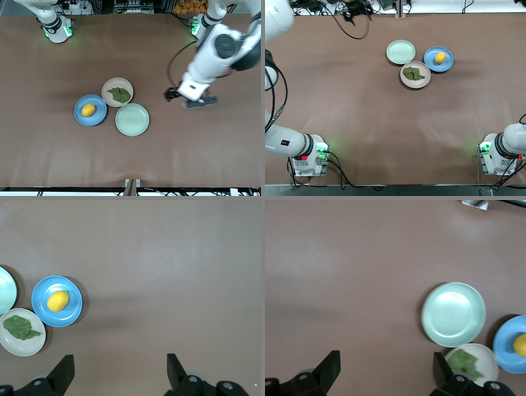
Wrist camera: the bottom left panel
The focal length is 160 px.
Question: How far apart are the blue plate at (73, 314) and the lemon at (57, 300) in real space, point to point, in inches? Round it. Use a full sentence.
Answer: The actual distance between the blue plate at (73, 314) and the lemon at (57, 300) is close to 3 inches.

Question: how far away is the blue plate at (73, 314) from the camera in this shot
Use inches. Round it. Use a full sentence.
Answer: The distance from the camera to the blue plate at (73, 314) is 24 inches.

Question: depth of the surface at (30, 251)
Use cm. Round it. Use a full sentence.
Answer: In camera coordinates, the surface at (30, 251) has a depth of 61 centimeters.

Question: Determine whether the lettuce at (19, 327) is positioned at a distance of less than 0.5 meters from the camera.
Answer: no

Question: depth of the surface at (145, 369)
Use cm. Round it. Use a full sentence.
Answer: The estimated depth of the surface at (145, 369) from the camera is 64 centimeters.

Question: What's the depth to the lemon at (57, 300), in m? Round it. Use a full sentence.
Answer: In camera coordinates, the lemon at (57, 300) has a depth of 0.56 meters.

